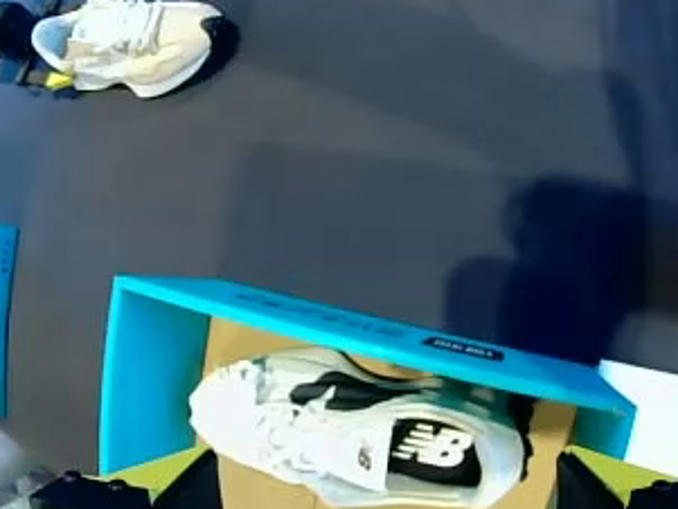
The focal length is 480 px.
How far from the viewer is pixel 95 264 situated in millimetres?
545

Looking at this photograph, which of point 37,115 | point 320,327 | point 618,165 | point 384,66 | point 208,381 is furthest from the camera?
point 37,115

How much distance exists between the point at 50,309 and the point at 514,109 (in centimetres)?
62.3

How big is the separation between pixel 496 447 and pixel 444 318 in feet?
0.46

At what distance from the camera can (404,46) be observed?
1.412 ft

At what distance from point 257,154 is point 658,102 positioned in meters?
0.39

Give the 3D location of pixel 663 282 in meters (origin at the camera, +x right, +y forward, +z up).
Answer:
(0.270, 0.332, -0.021)

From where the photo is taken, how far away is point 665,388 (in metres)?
0.32

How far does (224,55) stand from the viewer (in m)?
0.51

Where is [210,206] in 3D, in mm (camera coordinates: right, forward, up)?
(-135, 487, 51)

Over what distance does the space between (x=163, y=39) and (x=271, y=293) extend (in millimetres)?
302

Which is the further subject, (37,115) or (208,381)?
(37,115)

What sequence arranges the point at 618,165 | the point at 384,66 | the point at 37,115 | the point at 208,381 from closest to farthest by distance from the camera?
1. the point at 618,165
2. the point at 208,381
3. the point at 384,66
4. the point at 37,115

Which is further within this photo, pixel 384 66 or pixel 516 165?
pixel 384 66

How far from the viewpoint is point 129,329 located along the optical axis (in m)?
0.36

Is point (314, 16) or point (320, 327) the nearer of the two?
point (320, 327)

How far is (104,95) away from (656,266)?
2.212 feet

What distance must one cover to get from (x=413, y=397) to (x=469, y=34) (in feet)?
1.09

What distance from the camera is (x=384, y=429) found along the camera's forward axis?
11.91 inches

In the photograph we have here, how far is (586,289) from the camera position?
35.5cm

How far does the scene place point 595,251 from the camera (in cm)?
35.5

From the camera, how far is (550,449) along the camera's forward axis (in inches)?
13.71

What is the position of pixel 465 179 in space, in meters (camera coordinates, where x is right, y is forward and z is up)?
(0.108, 0.400, 0.066)
